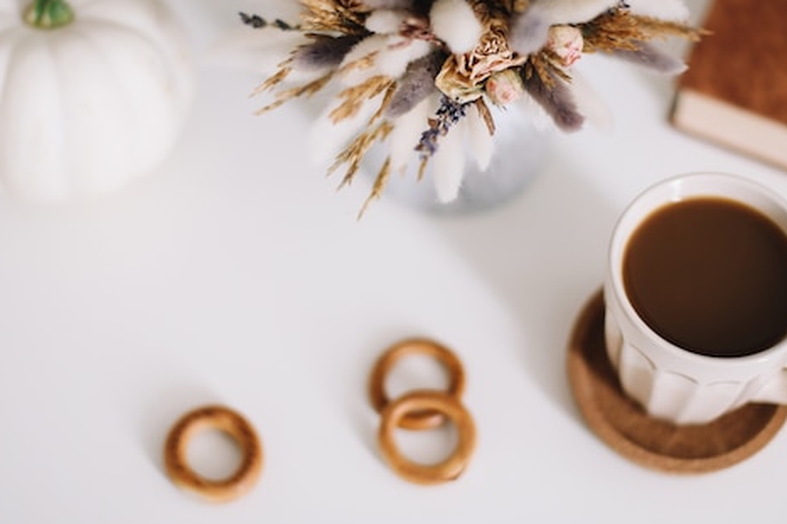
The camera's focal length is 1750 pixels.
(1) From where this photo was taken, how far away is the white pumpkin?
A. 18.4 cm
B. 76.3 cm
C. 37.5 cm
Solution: B.
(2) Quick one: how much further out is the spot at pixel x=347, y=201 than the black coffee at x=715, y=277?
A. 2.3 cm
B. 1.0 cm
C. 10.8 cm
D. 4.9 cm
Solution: C.
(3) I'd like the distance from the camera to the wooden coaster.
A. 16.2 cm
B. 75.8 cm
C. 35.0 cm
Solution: B.
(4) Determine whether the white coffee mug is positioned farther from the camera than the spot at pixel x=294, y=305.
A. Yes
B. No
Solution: B.
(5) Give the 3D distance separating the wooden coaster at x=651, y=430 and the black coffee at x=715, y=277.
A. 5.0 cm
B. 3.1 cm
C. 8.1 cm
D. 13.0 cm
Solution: C.
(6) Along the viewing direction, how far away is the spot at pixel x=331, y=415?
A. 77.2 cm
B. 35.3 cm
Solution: A.
